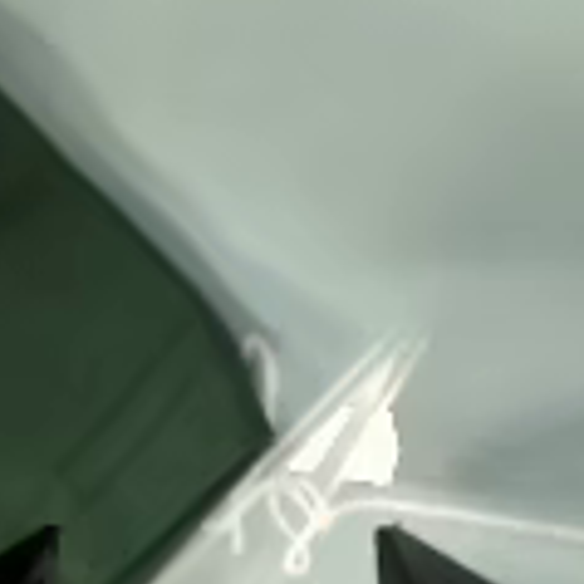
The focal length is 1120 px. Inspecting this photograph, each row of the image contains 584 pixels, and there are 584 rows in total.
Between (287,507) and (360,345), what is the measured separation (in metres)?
0.042

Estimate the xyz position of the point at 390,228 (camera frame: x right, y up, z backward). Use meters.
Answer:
(0.014, 0.009, -0.161)

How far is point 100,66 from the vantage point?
17.5cm

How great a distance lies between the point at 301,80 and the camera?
157 mm

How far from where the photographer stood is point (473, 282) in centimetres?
15.8

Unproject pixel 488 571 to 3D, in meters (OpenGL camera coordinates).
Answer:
(0.032, -0.045, -0.183)

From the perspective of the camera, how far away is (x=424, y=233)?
158 mm

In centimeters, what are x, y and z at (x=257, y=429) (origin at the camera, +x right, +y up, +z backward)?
(-0.6, -2.4, -19.5)

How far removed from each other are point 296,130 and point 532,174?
0.034 m

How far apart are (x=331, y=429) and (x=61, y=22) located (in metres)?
0.078

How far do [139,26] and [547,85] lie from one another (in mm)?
61

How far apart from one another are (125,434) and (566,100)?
10.8 cm

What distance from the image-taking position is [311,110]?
0.159m

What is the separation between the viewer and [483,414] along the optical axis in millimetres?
168

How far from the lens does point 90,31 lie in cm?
17.2

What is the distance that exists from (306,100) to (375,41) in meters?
0.014

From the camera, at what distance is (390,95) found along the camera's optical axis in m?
0.151

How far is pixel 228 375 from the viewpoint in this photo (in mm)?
192
